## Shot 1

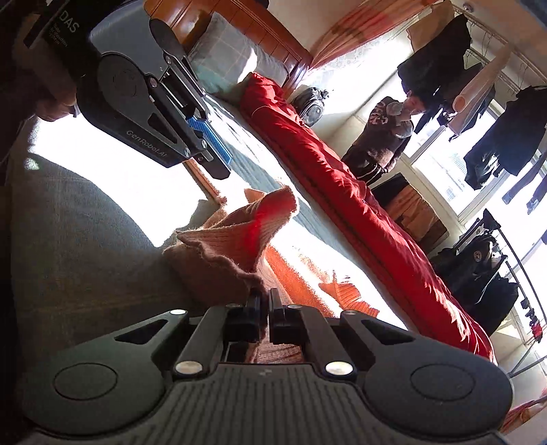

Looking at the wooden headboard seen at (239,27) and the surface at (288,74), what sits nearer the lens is the wooden headboard seen at (239,27).
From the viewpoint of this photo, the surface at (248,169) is 639 mm away.
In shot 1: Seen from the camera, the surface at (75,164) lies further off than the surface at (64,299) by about 90 mm.
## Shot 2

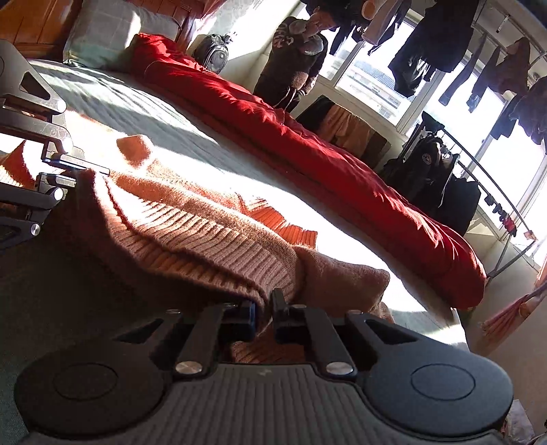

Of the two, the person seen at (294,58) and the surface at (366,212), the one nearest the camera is the surface at (366,212).
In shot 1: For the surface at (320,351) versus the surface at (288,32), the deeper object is the surface at (288,32).
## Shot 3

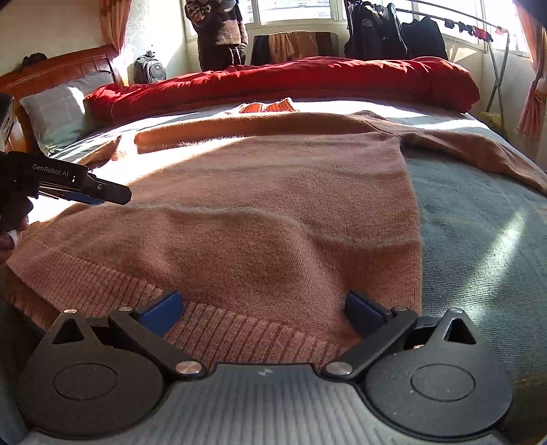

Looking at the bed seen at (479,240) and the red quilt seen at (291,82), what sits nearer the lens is the bed.
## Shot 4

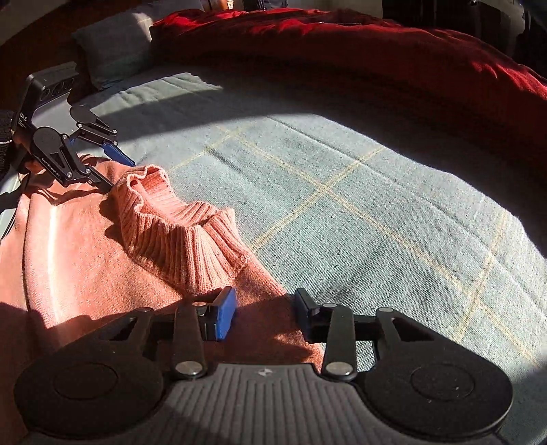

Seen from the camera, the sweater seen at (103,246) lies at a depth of 186 mm.
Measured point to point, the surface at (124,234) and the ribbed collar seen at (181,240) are 64 mm apart.
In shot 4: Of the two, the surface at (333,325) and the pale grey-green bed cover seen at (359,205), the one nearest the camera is the surface at (333,325).
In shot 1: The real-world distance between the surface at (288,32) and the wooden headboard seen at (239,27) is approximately 384 mm.
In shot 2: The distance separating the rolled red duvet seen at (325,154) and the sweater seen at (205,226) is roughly 686 mm.
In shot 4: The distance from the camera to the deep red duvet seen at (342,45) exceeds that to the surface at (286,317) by 196 mm.
